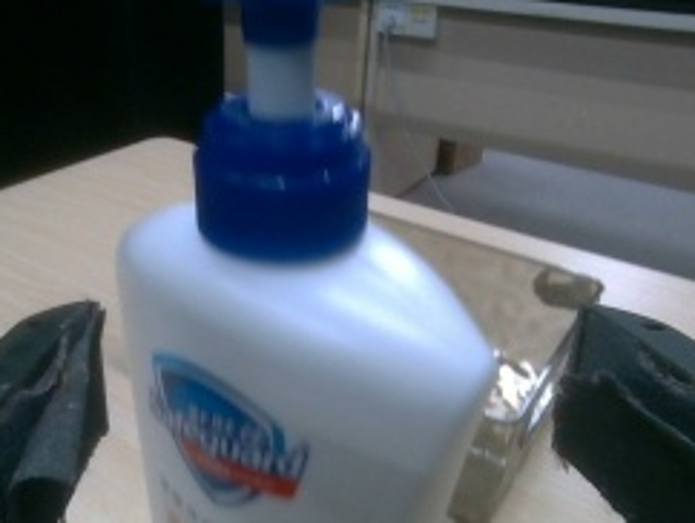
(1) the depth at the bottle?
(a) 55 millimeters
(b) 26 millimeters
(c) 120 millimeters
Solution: (c)
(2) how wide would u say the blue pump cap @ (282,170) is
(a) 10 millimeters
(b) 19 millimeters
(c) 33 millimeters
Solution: (c)
